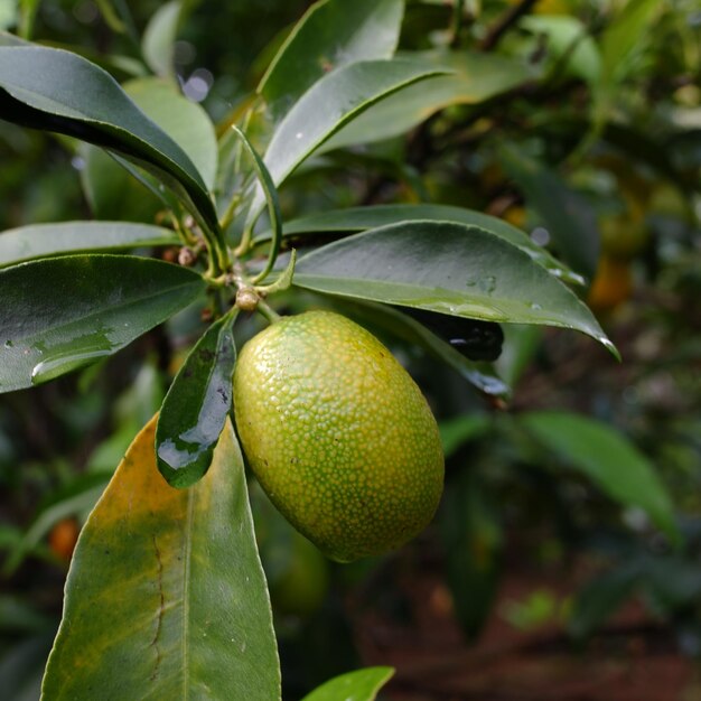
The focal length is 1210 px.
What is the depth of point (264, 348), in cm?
17.4
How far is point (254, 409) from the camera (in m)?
0.171
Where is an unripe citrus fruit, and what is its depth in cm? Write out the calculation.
Position in the image: (337, 435)
Edge pixels: (274, 323), (400, 544)
Size in pixels = √((400 − 274)² + (544 − 323)²) = 254 px
Real size ≈ 3.6 cm
Distance from the camera = focal length × real size ÷ size in pixels = 1210 × 3.6 ÷ 254 = 17.1 cm
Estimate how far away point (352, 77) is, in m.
0.193
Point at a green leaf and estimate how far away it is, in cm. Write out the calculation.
Position in the image: (445, 276)
Edge pixels: (301, 258), (588, 309)
Size in pixels = √((588 − 301)² + (309 − 258)²) = 291 px
Real size ≈ 4.4 cm
Distance from the camera = focal length × real size ÷ size in pixels = 1210 × 4.4 ÷ 291 = 18.3 cm
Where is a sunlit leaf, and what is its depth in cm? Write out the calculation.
Position in the image: (421, 213)
Edge pixels: (262, 235), (580, 276)
Size in pixels = √((580 − 262)² + (276 − 235)²) = 321 px
Real size ≈ 5.3 cm
Distance from the camera = focal length × real size ÷ size in pixels = 1210 × 5.3 ÷ 321 = 20.0 cm
